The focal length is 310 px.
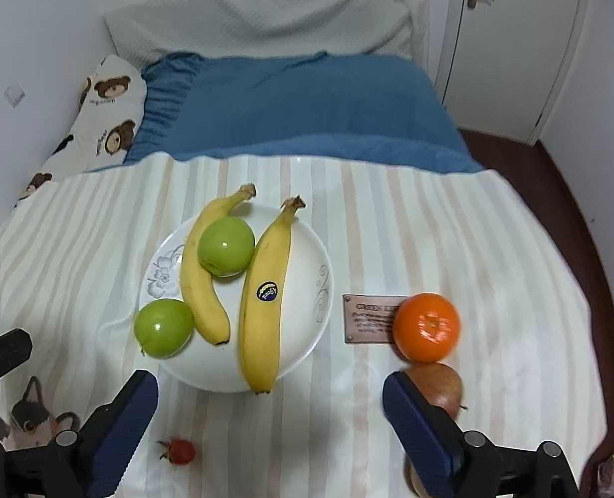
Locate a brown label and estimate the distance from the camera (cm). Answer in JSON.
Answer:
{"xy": [368, 319], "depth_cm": 25.1}

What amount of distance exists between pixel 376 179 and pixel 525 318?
0.724 ft

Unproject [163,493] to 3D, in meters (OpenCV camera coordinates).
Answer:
(-0.119, 0.212, 0.181)

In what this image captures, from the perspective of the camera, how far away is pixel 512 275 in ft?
0.851

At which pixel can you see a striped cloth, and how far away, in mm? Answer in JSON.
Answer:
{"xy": [495, 270], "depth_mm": 267}

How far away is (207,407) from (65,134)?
1178mm

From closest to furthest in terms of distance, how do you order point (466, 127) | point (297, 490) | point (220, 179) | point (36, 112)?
point (297, 490)
point (220, 179)
point (36, 112)
point (466, 127)

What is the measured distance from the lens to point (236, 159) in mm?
349

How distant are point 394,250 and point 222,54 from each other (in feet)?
4.293

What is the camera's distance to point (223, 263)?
0.870 ft

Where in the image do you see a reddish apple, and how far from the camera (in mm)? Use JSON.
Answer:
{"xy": [438, 390], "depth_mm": 194}

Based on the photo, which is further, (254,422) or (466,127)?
(466,127)

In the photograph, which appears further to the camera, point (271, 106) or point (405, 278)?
point (271, 106)

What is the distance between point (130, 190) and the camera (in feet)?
1.080

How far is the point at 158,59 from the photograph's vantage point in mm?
1105

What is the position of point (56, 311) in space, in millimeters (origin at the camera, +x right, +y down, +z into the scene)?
(-281, 62, 255)

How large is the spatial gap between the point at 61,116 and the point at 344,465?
1.316 m

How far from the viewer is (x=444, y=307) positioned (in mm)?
233

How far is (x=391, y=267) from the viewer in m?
0.279

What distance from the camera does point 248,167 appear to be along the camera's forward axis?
0.347 metres
